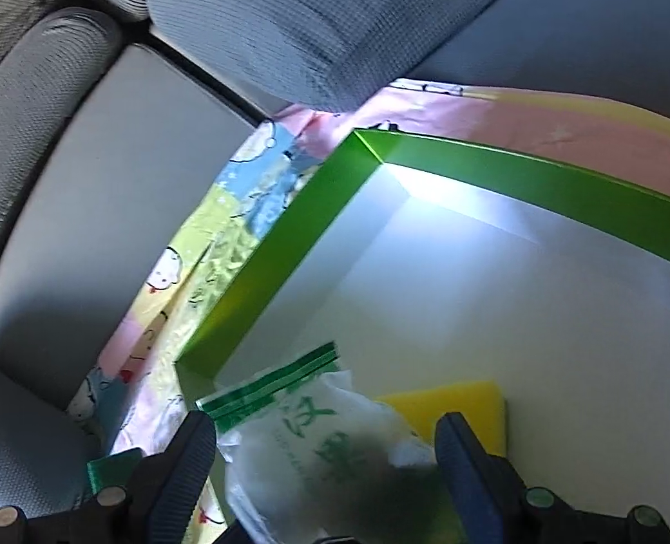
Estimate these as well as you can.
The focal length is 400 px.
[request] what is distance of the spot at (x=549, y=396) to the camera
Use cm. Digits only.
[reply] 15.1
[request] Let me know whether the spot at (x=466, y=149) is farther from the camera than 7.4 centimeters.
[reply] Yes
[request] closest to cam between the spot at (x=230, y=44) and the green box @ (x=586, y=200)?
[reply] green box @ (x=586, y=200)
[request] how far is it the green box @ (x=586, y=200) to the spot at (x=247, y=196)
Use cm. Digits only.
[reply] 47.2
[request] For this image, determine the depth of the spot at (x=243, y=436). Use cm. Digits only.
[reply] 12.1
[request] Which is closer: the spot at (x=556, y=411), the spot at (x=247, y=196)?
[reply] spot at (x=556, y=411)
